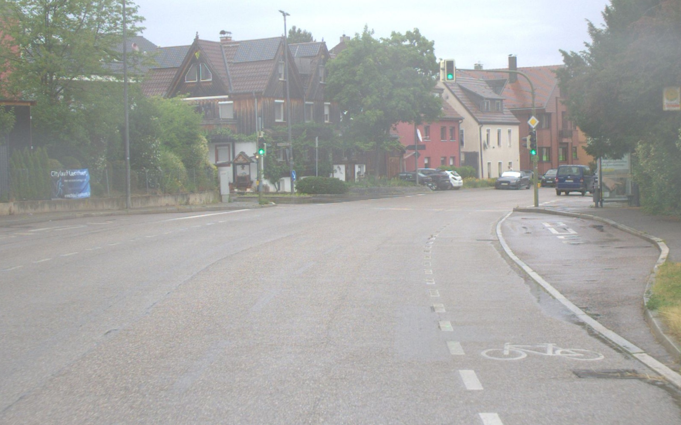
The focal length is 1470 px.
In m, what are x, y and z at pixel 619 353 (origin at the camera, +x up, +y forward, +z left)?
(-1.23, 12.91, -2.44)

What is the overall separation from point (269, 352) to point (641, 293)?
715 centimetres

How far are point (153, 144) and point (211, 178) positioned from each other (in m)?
7.36

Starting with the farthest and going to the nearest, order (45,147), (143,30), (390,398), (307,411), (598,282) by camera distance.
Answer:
(143,30)
(45,147)
(598,282)
(390,398)
(307,411)

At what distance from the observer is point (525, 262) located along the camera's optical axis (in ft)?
84.0

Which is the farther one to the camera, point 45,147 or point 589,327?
point 45,147

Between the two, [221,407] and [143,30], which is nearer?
[221,407]

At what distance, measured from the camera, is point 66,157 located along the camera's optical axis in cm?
5104

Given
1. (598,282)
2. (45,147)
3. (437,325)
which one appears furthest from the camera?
(45,147)

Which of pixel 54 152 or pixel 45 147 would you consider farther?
pixel 45 147

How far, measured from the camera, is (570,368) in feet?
39.1

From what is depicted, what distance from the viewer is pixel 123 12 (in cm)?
5303

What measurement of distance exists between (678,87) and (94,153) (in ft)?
73.3

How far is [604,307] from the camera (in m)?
17.2

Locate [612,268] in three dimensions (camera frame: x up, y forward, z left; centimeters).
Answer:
(-87, 2310, -428)

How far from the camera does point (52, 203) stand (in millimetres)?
46825

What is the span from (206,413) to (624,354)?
4.80 m

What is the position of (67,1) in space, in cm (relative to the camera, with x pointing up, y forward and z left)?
(750, 5245, 979)

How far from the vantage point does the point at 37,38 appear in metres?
51.3

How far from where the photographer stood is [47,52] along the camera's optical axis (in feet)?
169

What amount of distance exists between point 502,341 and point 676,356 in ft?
6.59

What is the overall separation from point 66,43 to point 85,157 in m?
4.06

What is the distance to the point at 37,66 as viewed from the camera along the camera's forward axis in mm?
51307
